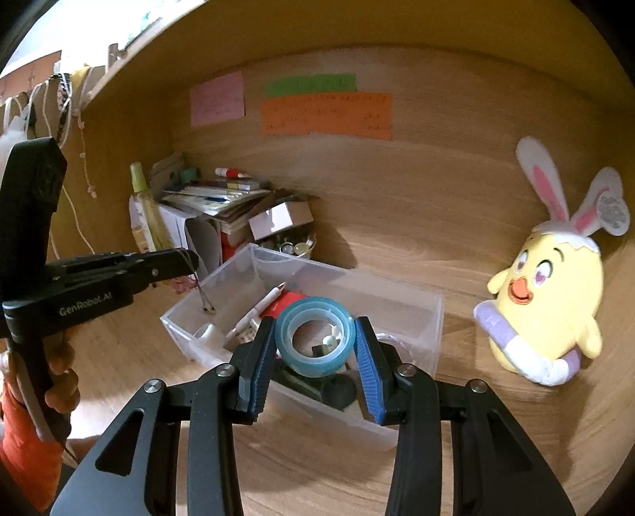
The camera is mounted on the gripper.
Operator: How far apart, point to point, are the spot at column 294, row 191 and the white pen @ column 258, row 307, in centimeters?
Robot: 19.9
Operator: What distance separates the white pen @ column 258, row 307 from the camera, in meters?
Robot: 0.291
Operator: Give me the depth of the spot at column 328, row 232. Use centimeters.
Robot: 39.9
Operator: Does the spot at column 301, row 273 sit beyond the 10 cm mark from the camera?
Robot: yep
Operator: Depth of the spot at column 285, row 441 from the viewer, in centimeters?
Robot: 18.5
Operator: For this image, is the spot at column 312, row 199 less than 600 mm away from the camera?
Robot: yep
